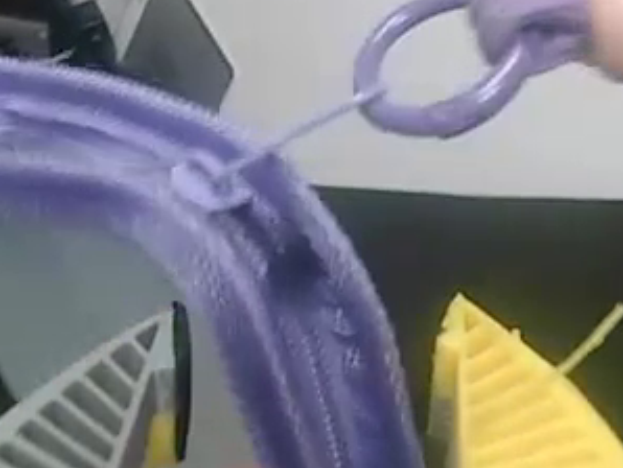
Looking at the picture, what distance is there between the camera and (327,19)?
1.06 meters

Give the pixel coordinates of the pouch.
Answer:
(302, 306)

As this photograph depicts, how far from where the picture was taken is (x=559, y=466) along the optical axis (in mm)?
104

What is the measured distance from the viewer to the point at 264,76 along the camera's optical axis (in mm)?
1171

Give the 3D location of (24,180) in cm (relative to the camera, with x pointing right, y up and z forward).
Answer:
(-4.6, 0.9, 15.1)

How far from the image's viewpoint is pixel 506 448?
0.11m

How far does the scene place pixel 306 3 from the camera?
42.86 inches

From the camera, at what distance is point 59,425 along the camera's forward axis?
111mm

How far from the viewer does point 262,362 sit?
0.14m

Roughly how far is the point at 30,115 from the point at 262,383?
2.39 inches

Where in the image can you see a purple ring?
[429, 78]

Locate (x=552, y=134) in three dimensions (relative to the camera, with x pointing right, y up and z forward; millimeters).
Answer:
(216, 89, 851)

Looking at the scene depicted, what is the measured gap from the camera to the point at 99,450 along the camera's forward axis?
10.8cm
